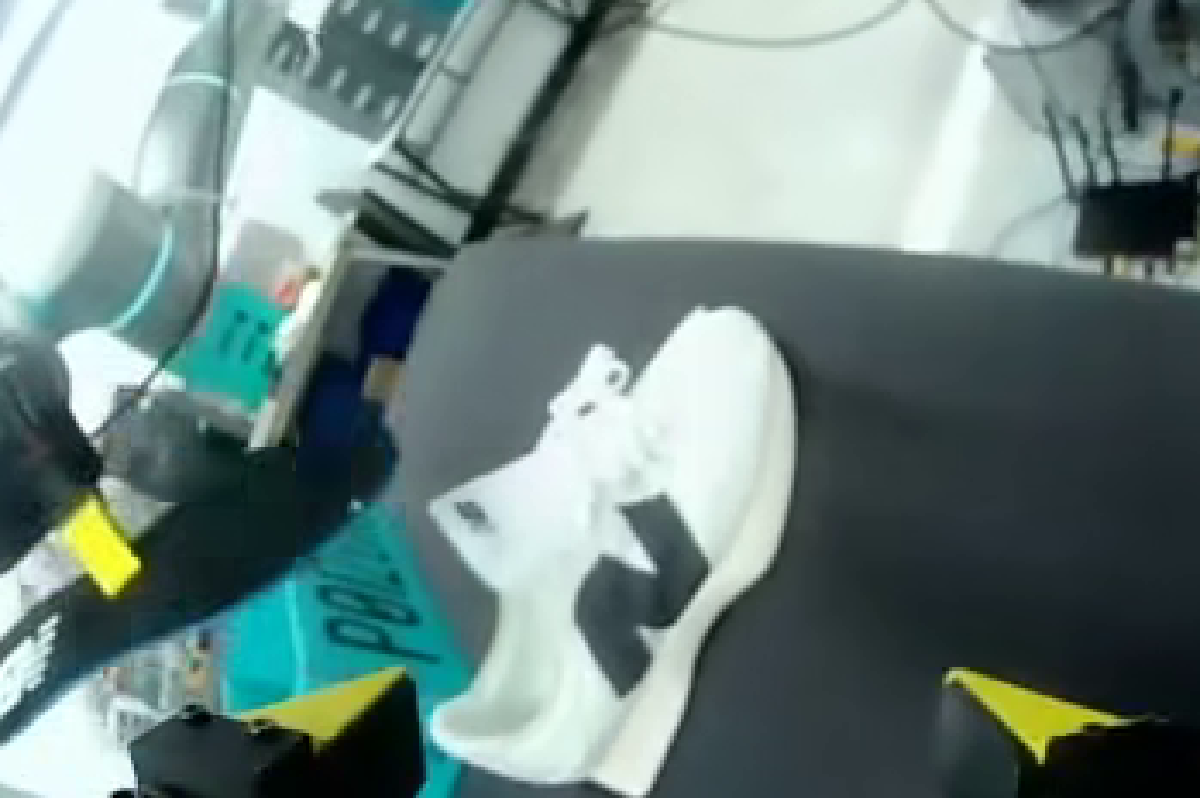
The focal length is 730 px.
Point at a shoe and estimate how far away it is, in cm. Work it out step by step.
Location: (637, 521)
Edges: (485, 474), (728, 604)
Size in pixels = √((728 - 485)² + (604 - 474)²) = 276 px
Physical size ≈ 14.3 cm
Distance = focal length · physical size / size in pixels = 730 · 14.3 / 276 = 37.8 cm
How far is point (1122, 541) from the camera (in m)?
0.241
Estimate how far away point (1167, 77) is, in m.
0.811
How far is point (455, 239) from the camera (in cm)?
315.6
